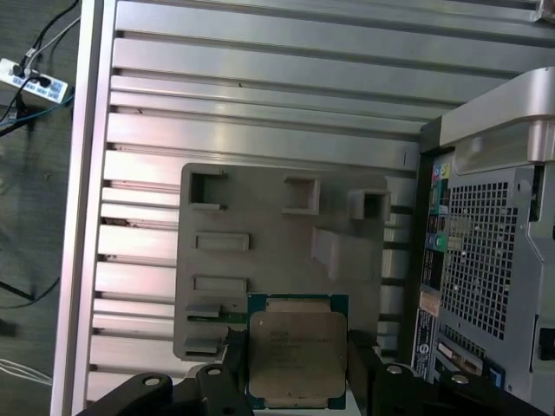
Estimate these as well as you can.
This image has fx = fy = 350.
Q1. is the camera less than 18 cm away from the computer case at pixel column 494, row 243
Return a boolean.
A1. False

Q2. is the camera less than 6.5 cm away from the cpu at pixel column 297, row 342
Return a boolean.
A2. False

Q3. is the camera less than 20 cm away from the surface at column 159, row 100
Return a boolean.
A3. False

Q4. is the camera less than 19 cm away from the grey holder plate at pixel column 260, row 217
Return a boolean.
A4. False

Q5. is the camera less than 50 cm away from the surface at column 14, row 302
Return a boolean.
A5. False

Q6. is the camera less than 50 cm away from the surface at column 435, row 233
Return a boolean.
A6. True

